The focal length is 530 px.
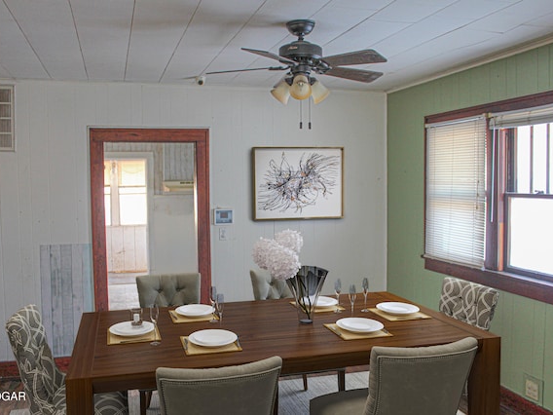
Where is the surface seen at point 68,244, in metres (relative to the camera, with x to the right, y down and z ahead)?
(-1.68, 0.30, 4.30)

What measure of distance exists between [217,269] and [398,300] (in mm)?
1816

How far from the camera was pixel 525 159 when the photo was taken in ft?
11.4

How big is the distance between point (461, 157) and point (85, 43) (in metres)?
2.68

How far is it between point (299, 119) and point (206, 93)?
849mm

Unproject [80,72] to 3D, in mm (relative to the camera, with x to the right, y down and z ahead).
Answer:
(-1445, -993, 3909)

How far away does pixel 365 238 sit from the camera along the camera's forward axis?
500 centimetres

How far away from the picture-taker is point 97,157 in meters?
4.31

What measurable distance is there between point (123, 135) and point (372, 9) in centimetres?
250

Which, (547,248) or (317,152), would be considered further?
(317,152)

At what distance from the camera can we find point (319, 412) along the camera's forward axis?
249 centimetres

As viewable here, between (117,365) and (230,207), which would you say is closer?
(117,365)

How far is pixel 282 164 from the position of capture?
4713 mm

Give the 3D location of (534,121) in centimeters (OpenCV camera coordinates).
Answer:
(155, -52, 325)

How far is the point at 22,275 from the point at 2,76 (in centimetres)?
154

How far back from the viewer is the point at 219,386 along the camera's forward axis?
6.16 ft

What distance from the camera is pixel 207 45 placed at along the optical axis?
3.22 meters

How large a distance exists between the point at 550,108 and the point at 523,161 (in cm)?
43

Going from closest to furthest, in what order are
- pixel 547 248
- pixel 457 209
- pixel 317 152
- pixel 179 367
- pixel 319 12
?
pixel 179 367 < pixel 319 12 < pixel 547 248 < pixel 457 209 < pixel 317 152

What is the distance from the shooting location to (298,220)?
479 cm

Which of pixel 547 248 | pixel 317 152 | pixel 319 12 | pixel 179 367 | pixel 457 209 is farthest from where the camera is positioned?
pixel 317 152

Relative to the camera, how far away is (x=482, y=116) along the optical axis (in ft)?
12.2

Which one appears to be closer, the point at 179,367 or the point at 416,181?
the point at 179,367
